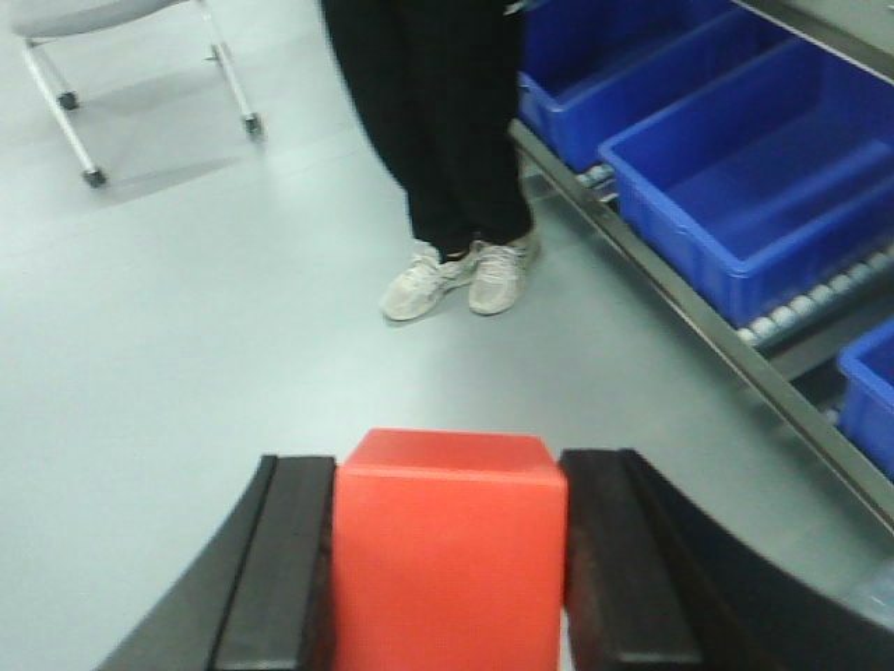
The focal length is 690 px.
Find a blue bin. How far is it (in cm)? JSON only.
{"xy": [736, 178], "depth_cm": 120.3}
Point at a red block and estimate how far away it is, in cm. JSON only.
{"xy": [449, 523], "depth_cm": 9.9}
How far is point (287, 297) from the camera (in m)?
1.486
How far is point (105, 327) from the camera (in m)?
1.498
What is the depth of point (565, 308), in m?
1.372
